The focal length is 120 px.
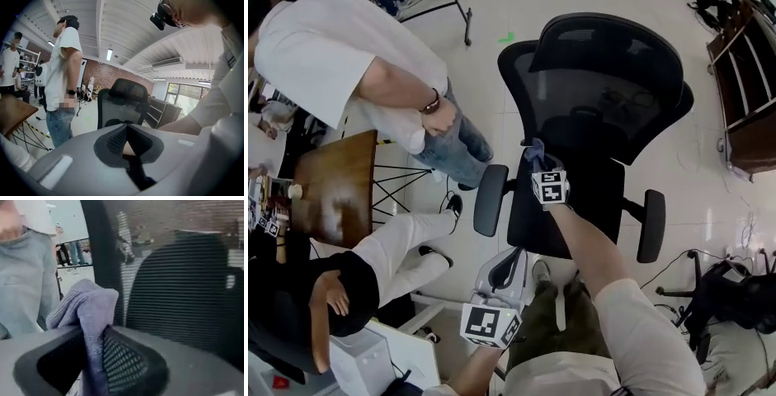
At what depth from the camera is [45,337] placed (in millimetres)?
72

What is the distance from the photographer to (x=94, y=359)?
0.340ft

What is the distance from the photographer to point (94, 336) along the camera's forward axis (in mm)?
99

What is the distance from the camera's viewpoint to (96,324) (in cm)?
9.8

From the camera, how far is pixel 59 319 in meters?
0.097

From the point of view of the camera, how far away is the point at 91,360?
0.340 feet

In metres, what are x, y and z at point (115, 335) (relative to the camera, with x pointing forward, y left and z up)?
(0.092, 0.005, -0.028)

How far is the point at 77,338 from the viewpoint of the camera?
0.296ft

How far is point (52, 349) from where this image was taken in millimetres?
64

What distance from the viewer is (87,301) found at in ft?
0.303

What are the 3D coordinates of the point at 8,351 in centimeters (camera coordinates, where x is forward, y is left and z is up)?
(4.7, 5.7, -3.4)
